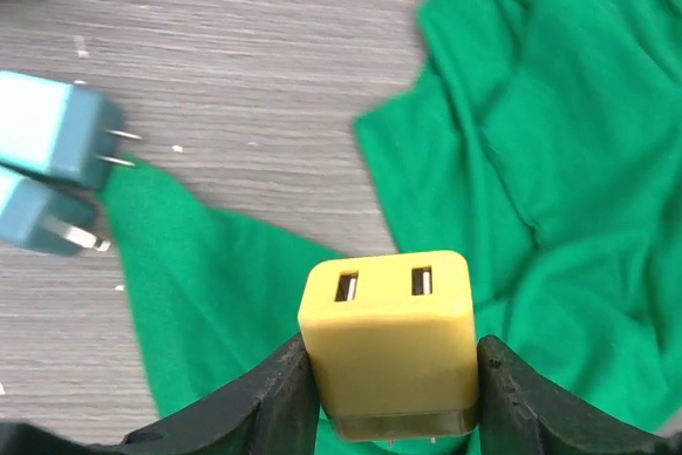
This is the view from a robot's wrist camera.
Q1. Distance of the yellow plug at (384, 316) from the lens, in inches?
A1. 4.4 in

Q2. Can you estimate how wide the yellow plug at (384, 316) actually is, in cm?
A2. 3.9 cm

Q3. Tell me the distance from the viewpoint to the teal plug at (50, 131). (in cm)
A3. 21.3 cm

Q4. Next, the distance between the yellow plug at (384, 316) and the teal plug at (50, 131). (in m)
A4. 0.192 m

